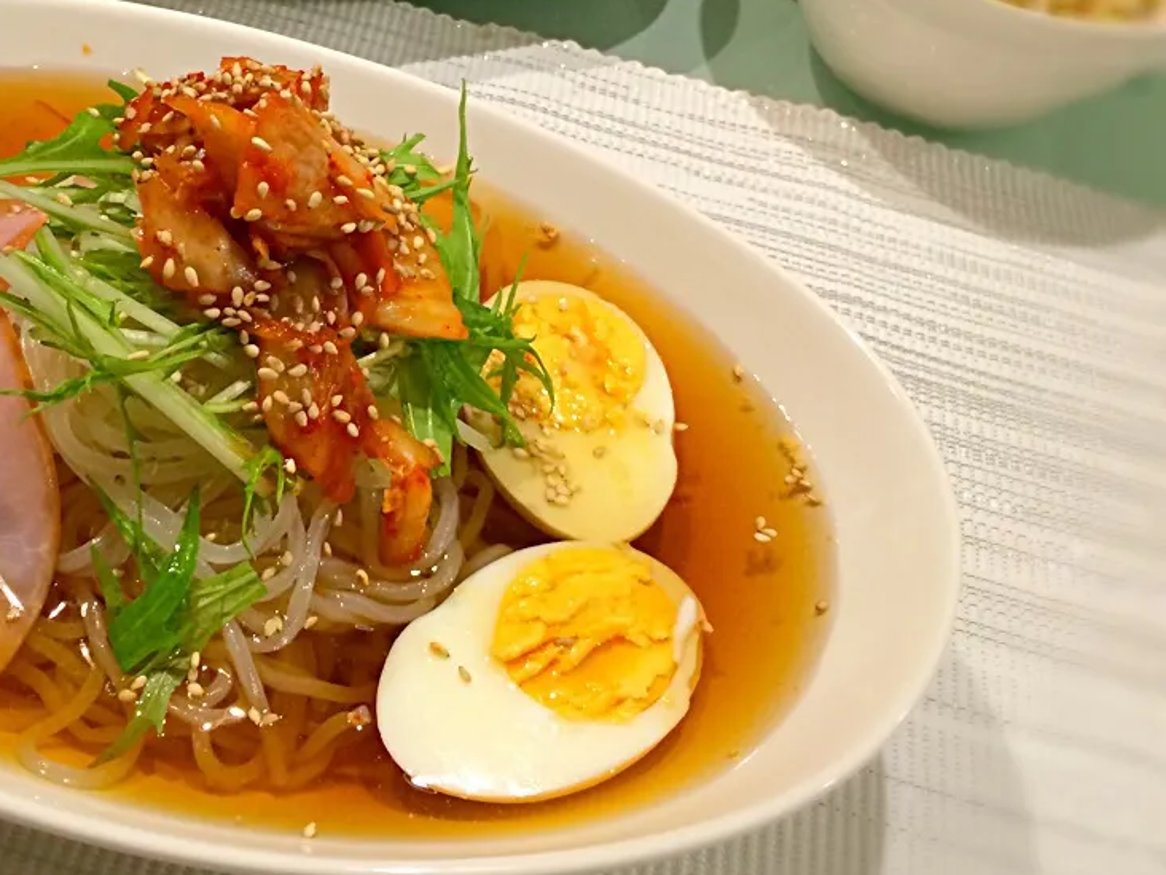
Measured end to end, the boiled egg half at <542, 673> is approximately 2.2 in.
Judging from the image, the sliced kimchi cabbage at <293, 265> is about 3.3 in long.
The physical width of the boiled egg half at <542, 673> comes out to 1.5 in.
